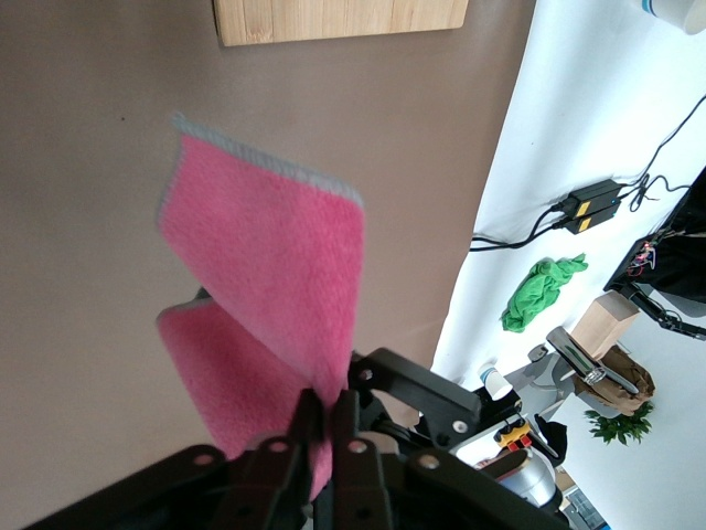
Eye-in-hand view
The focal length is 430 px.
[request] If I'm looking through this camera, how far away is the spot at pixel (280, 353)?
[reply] approx. 16.7cm
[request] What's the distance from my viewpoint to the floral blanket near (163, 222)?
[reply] no floral blanket visible
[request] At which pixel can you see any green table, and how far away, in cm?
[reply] no green table in this image
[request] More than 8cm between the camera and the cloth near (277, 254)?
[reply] yes
